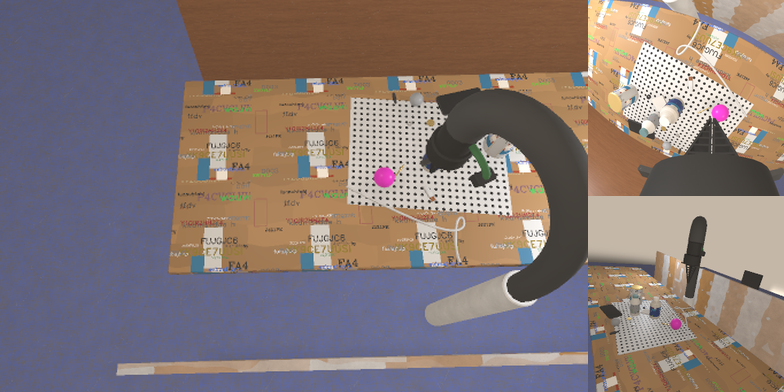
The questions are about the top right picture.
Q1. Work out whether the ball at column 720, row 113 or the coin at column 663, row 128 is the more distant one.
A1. coin

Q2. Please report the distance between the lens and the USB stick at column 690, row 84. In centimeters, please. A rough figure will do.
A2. 37

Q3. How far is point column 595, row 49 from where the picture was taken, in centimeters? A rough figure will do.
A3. 43

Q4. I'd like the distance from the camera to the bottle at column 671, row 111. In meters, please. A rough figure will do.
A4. 0.33

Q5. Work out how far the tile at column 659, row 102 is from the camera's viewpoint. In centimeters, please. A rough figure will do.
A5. 43

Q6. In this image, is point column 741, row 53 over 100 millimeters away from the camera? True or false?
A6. True

